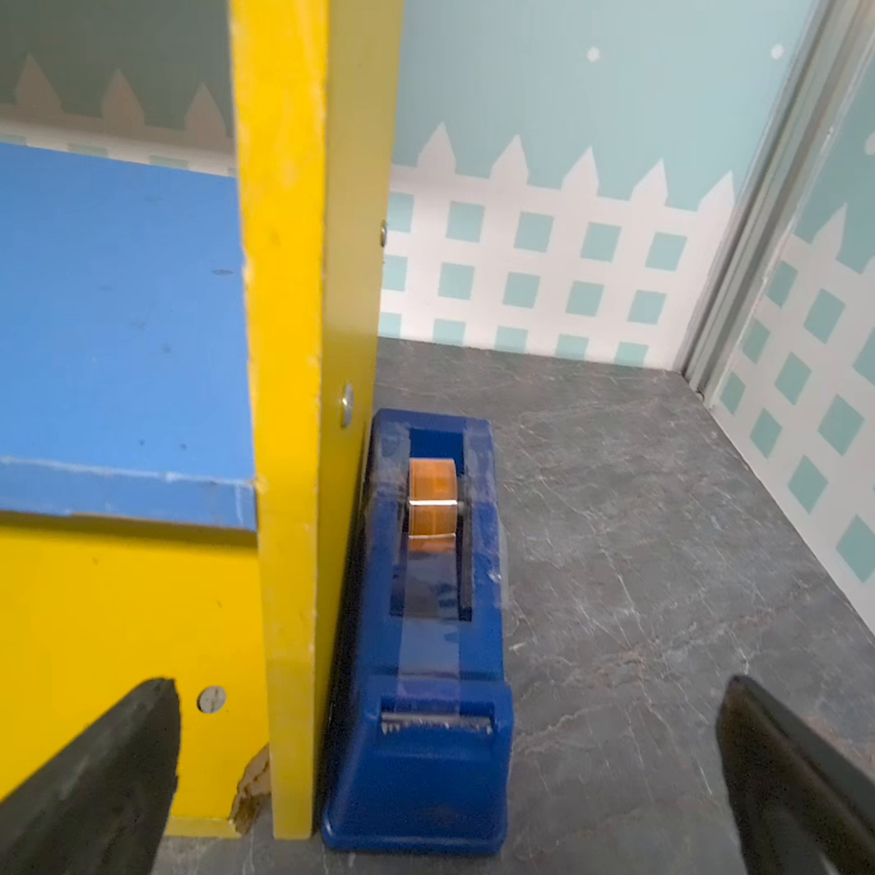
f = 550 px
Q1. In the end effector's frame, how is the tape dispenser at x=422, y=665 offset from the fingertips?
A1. 0.9 cm left, 5.9 cm down, 6.1 cm forward

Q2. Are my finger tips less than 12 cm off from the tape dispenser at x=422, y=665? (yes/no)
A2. yes

